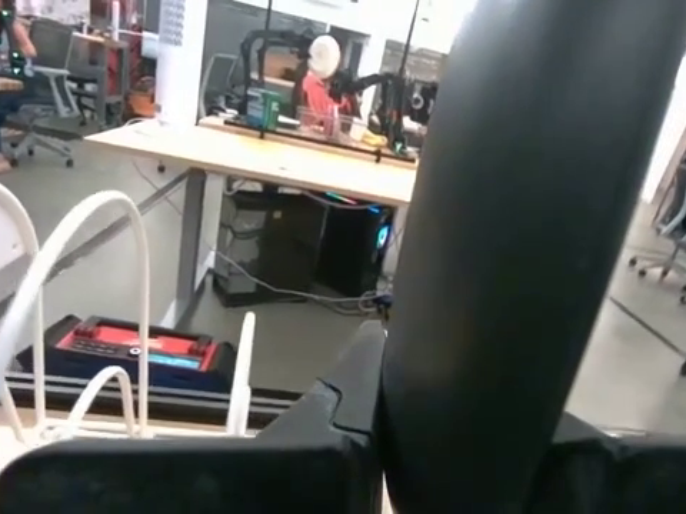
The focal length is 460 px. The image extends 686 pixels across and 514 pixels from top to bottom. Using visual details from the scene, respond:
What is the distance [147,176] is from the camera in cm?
400.1

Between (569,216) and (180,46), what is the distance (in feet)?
6.32

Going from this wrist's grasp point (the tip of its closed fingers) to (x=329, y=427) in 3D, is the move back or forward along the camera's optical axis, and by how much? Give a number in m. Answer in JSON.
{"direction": "back", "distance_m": 0.049}

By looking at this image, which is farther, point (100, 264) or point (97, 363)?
point (100, 264)

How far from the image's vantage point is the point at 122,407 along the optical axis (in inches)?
15.65

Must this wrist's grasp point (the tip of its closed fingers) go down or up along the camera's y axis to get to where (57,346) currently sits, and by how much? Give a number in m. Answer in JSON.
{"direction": "down", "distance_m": 0.199}

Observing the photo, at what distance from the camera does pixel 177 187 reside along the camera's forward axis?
3.89m

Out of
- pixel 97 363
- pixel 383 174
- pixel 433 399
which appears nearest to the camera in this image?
pixel 433 399

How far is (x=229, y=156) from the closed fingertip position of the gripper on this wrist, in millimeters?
1783

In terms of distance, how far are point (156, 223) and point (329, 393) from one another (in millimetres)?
3292

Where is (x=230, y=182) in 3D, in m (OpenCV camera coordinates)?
(-0.527, -0.354, 2.215)

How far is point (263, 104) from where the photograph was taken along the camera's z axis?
91.55 inches

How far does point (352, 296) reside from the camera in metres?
2.61

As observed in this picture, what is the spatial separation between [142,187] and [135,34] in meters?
2.62

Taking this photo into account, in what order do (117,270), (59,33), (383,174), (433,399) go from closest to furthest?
(433,399) < (383,174) < (117,270) < (59,33)

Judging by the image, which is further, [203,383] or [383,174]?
[383,174]

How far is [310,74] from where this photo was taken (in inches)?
97.84

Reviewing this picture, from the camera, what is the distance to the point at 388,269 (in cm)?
298.5

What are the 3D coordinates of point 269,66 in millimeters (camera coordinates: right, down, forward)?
(-387, -1012, 2478)

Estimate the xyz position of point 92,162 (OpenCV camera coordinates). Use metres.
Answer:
(-2.150, -0.816, 4.058)

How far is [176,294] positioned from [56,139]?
2.84 meters

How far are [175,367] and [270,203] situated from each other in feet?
3.80

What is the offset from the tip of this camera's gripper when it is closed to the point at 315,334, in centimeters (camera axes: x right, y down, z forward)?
(-14.3, 34.6, 207.7)

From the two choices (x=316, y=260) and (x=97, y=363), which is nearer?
(x=97, y=363)

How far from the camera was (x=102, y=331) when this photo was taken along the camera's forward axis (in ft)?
4.08

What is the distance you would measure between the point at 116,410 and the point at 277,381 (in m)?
1.46

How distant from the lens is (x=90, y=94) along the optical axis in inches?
186.32
